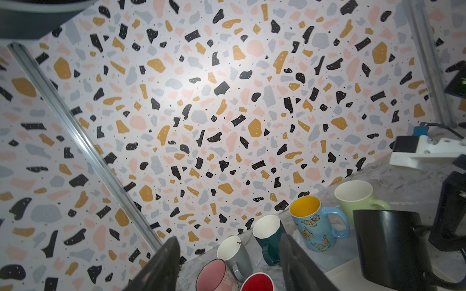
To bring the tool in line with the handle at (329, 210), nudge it right.
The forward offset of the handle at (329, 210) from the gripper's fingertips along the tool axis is two hundred thirty-eight millimetres.
